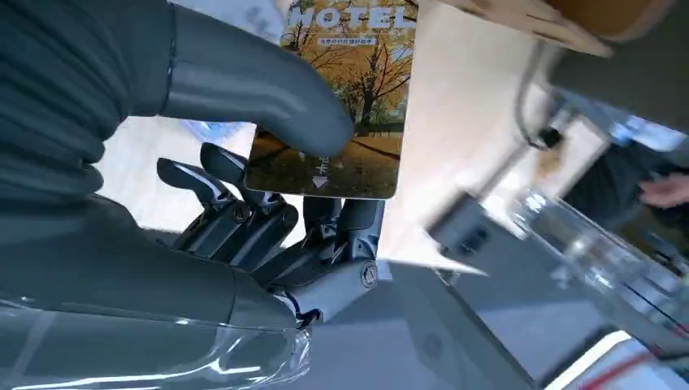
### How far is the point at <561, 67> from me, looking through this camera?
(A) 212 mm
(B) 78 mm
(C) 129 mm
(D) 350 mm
(D)

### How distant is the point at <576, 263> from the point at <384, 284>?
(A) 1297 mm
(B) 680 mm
(A)

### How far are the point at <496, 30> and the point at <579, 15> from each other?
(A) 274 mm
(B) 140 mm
(B)

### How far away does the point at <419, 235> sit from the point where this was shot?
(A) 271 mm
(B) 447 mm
(B)

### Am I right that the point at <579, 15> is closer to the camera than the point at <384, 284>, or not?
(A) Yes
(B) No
(A)

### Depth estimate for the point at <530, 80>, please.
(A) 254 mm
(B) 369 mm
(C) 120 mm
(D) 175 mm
(B)

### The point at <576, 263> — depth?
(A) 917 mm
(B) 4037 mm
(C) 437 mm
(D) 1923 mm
(C)

